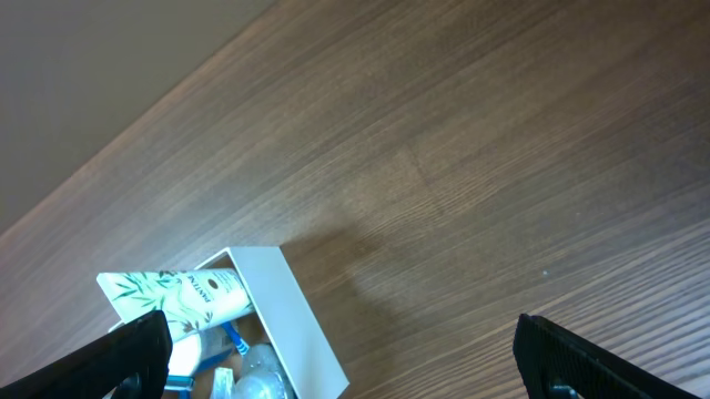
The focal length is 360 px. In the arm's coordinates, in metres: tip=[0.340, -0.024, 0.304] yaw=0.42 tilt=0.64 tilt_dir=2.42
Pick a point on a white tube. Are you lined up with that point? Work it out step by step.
White tube: at (201, 297)
Where the gripper would land if it went straight down: (437, 270)
Error right in the image: about -0.189 m
Error up in the image: about -0.022 m
Image right, in the arm's axes = (cos(yaw), sin(yaw)) = (cos(0.42), sin(0.42)) = (0.913, 0.408)
Image up, in the arm's axes = (-sin(yaw), cos(yaw)) = (-0.408, 0.913)
Move = error right * image right + error up * image up = -0.189 * (0.913, 0.408) + (-0.022) * (-0.408, 0.913) = (-0.164, -0.097) m
Goal = tip + move = (0.340, -0.024) + (-0.164, -0.097) = (0.176, -0.121) m
Distance to move = sqrt((-0.164)^2 + (-0.097)^2) = 0.191 m
Lined up (within 0.02 m)? 0.191 >= 0.02, so no
